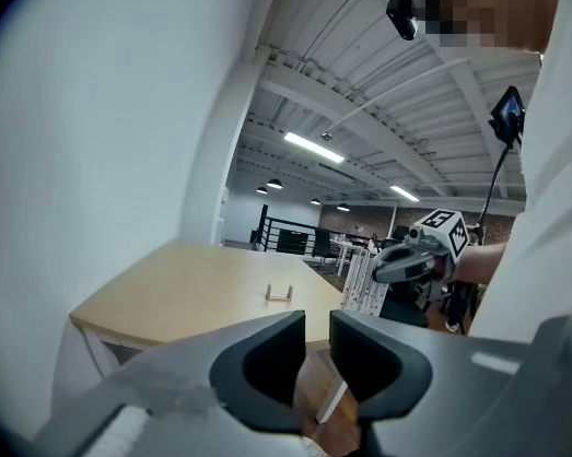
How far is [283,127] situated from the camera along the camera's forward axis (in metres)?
3.251

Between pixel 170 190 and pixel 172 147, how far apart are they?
0.896 feet

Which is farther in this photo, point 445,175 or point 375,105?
point 445,175

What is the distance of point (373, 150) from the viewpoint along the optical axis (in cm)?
305.5

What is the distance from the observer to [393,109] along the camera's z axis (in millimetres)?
1883

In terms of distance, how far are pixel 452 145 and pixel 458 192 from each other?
92.27 inches

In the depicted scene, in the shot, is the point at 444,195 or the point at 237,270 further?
the point at 444,195

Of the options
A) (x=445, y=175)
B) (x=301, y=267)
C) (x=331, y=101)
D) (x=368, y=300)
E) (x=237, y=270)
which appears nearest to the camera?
(x=368, y=300)

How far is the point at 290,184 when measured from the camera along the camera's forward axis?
474.0 cm

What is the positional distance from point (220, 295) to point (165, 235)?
2.321ft

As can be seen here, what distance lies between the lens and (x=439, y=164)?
261.0cm

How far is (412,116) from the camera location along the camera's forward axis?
71.60 inches

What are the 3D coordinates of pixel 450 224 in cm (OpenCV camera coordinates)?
(27.2, -0.6, 19.7)

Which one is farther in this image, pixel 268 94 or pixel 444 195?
pixel 444 195

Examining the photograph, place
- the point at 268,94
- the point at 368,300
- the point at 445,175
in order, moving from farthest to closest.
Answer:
1. the point at 445,175
2. the point at 268,94
3. the point at 368,300

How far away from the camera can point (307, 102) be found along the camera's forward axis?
1908mm

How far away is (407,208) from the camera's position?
165.41 inches

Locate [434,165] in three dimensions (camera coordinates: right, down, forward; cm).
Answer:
(333.7, -146.1, 272.5)

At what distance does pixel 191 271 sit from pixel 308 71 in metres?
2.601

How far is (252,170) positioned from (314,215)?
89.47 inches

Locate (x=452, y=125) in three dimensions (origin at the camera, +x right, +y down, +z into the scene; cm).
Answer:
(249.8, -163.2, 152.2)

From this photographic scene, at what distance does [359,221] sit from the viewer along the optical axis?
4698mm

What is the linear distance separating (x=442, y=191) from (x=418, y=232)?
4801 mm
